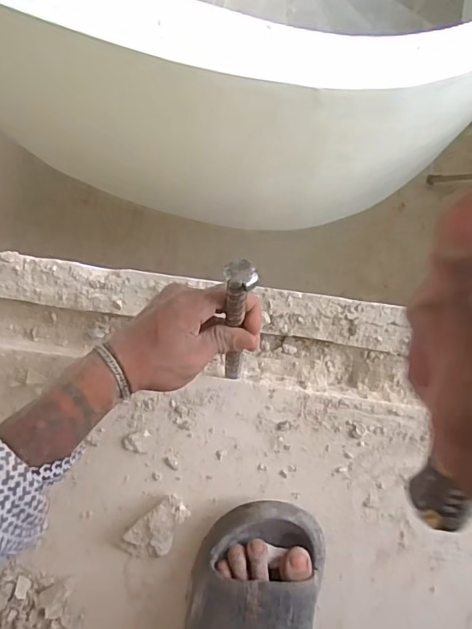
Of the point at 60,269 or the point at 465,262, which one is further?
the point at 60,269

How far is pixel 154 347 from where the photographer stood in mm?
397

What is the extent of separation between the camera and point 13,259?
554 mm

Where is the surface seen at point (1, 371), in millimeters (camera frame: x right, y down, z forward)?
(-244, 60, 518)

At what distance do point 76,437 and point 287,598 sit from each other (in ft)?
0.781

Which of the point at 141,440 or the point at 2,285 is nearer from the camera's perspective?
the point at 141,440

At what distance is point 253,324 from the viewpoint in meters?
0.431

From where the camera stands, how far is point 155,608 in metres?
0.503

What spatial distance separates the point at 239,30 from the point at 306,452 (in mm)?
888

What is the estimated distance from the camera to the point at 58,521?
512 millimetres

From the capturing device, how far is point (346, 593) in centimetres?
50.0

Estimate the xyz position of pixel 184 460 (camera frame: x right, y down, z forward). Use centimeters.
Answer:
(-5.3, 14.9, 51.0)

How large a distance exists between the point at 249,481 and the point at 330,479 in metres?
0.082

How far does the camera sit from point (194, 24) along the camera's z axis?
980 mm

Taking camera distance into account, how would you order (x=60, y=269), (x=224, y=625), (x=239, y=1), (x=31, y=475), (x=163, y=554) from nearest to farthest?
(x=31, y=475)
(x=224, y=625)
(x=163, y=554)
(x=60, y=269)
(x=239, y=1)

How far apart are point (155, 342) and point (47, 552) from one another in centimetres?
28.0

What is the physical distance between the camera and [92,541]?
19.96 inches

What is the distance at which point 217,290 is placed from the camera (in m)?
0.410

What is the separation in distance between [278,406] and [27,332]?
303 mm

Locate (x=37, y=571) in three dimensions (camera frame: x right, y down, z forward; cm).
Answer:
(-20.2, 26.2, 50.7)

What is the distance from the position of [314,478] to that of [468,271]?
40.4 cm

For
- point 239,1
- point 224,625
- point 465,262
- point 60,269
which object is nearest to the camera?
point 465,262

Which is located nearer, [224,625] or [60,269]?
[224,625]
